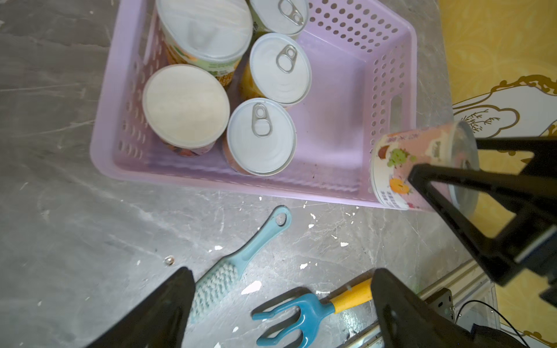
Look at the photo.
farther one between point (53, 86) and point (495, 126): point (495, 126)
farther one between point (157, 206) and point (426, 150): point (157, 206)
farther one between point (312, 105) and point (228, 297): point (312, 105)
